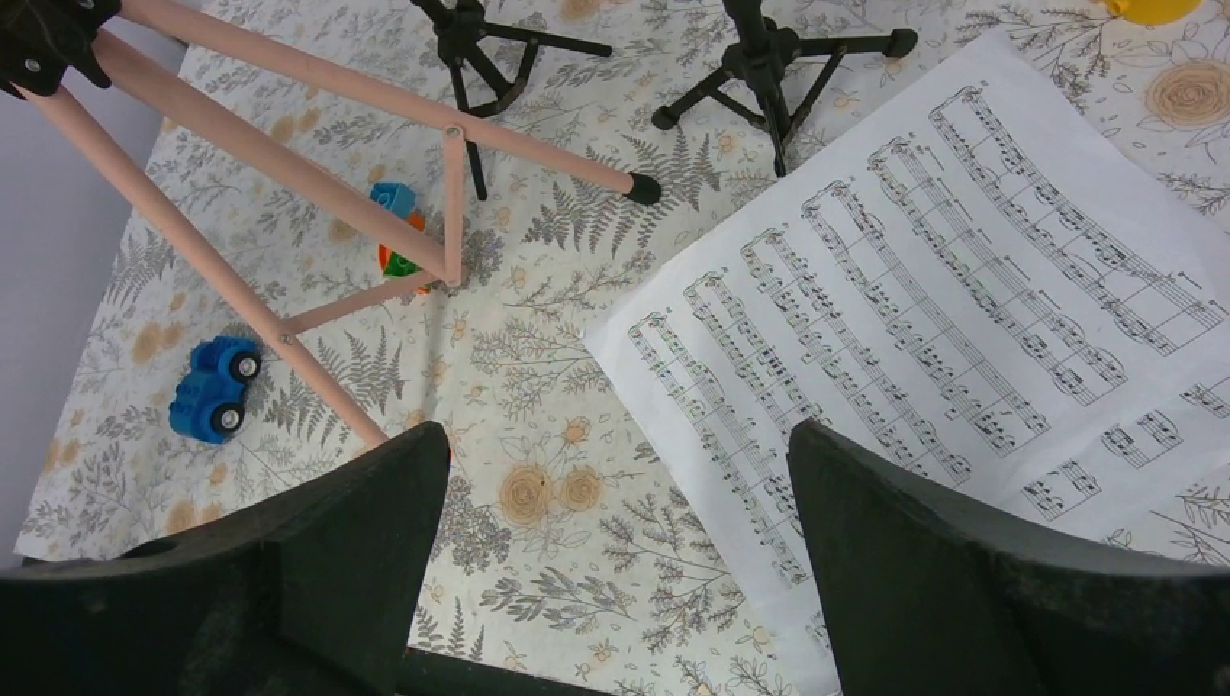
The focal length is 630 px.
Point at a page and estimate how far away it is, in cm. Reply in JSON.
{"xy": [950, 297], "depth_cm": 34.5}
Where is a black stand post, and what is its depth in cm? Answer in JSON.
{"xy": [770, 47], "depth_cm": 33.2}
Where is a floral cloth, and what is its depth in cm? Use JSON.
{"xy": [582, 593], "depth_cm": 38.5}
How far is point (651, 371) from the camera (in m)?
0.378
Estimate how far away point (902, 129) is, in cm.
35.1
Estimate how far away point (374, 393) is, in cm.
50.2
